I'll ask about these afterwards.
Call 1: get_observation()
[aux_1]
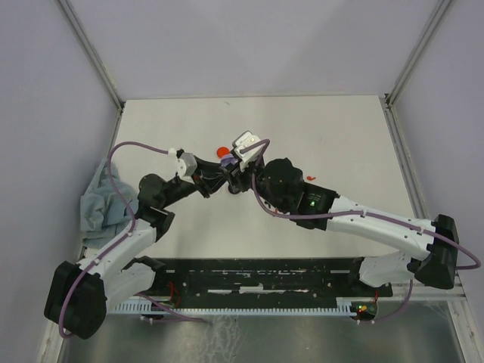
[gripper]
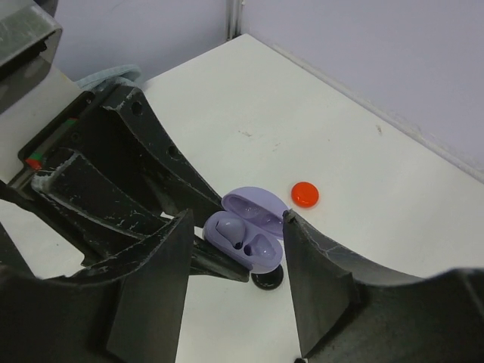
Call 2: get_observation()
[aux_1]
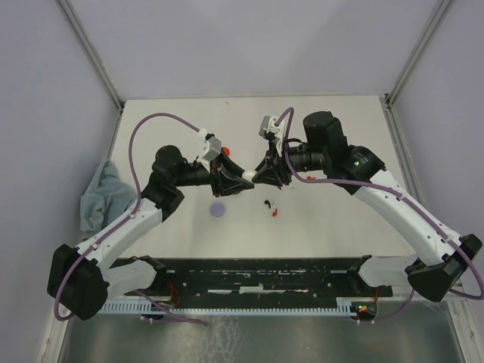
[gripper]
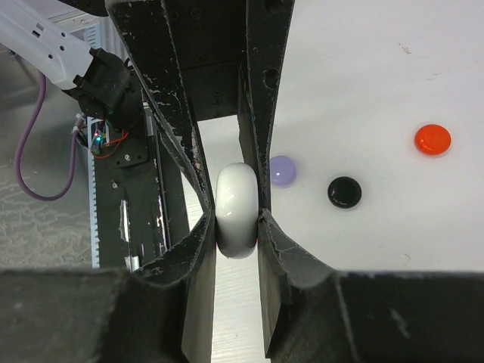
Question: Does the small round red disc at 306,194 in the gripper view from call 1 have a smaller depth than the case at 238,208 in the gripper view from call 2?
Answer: no

